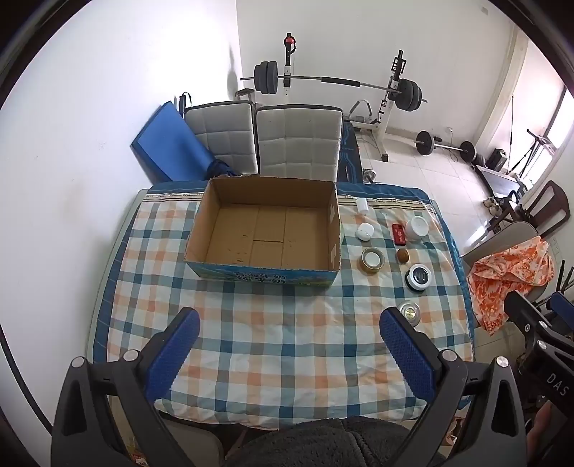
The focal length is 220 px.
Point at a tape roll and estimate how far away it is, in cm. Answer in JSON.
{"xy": [372, 260], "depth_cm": 51.8}
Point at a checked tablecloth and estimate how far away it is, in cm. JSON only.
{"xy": [280, 341], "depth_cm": 41.6}
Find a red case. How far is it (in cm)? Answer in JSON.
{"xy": [398, 234], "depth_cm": 55.4}
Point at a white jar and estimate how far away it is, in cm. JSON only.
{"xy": [416, 227], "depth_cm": 53.7}
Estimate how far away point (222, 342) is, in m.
0.411
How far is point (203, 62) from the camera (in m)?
0.961
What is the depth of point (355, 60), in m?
1.429
